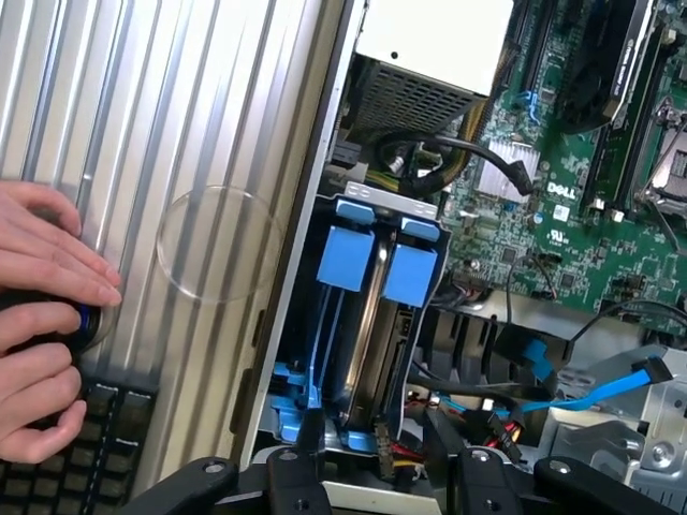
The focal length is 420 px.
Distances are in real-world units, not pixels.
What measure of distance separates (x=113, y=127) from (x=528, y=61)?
13.18 inches

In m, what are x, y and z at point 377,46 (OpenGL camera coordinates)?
(0.015, 0.092, -0.179)

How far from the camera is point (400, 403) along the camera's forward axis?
0.688ft

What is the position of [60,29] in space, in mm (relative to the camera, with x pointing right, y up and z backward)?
(-214, 177, -317)

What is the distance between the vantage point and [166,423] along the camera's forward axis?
35.1cm

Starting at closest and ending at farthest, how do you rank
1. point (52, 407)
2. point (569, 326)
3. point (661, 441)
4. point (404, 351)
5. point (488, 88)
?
1. point (488, 88)
2. point (404, 351)
3. point (52, 407)
4. point (661, 441)
5. point (569, 326)

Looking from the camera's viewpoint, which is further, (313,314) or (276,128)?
(276,128)

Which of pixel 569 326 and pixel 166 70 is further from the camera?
pixel 569 326

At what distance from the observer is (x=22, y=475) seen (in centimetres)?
30.5

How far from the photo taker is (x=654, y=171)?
0.348 meters

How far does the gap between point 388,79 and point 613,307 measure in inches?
10.35

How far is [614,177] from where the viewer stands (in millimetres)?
330

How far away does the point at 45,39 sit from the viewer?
0.316 metres

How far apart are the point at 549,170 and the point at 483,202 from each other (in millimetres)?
65

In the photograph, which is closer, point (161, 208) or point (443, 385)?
point (443, 385)

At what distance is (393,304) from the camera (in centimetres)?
20.5

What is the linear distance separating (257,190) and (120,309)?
146 millimetres

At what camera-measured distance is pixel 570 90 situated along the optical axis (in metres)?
0.324

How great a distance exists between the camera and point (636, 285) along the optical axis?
0.362 meters

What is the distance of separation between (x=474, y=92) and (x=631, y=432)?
0.653ft

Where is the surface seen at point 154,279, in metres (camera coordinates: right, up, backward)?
(-0.153, -0.014, -0.341)

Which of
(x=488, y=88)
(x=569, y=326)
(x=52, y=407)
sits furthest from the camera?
(x=569, y=326)

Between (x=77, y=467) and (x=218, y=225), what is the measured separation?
8.25 inches
